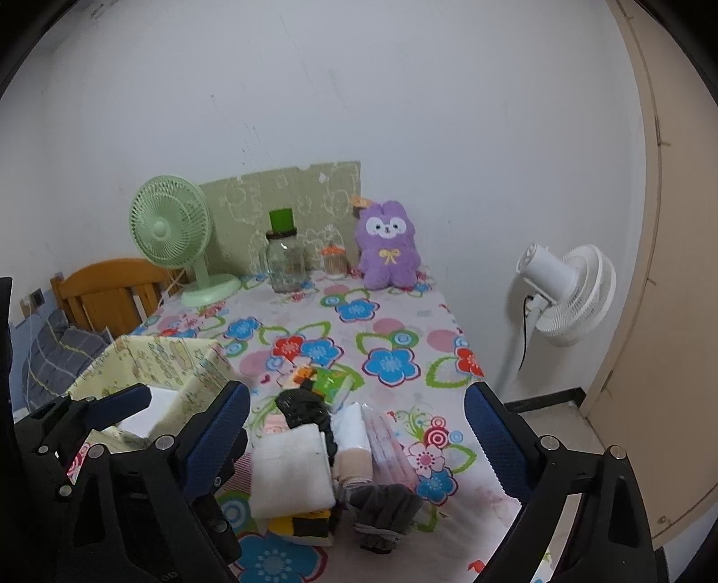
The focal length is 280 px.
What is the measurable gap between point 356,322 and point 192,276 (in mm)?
594

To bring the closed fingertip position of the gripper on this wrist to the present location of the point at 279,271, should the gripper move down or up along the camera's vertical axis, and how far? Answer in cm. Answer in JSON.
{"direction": "up", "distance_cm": 11.8}

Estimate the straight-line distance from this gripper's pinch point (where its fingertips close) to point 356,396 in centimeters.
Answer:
21.6

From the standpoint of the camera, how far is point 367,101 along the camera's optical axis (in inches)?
21.33

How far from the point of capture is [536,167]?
590 millimetres

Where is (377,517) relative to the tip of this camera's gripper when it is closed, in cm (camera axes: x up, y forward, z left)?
(-12.2, 3.5, -1.5)

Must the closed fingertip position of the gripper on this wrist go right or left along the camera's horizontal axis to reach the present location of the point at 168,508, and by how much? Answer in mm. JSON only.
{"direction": "left", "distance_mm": 43}

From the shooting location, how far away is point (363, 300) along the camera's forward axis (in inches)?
22.20

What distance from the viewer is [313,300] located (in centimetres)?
57.9

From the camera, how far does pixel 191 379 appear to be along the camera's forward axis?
0.738ft

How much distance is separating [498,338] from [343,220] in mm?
635

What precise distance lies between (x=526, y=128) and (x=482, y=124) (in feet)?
0.472

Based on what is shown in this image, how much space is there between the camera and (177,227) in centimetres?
46.8

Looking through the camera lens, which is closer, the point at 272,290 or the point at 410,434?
the point at 410,434

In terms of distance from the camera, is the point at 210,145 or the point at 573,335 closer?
the point at 573,335

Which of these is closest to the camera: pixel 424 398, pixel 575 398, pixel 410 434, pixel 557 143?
pixel 410 434

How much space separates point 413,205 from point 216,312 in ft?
1.795

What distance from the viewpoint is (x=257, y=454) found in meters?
0.216

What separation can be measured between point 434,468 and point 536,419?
45.29 inches

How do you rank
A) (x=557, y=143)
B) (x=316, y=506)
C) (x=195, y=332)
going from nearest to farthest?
(x=316, y=506), (x=195, y=332), (x=557, y=143)

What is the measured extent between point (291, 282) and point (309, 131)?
38.6 centimetres

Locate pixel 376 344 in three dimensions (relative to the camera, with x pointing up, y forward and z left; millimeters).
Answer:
(-58, 429, -31)

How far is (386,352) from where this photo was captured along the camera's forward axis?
0.409 metres

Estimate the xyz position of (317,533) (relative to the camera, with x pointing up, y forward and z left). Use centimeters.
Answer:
(-17.4, 15.8, 3.0)

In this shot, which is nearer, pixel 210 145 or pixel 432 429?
pixel 432 429

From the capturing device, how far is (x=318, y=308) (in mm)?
549

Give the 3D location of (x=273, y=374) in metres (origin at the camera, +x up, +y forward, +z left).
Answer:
(-0.096, 0.375, 0.119)
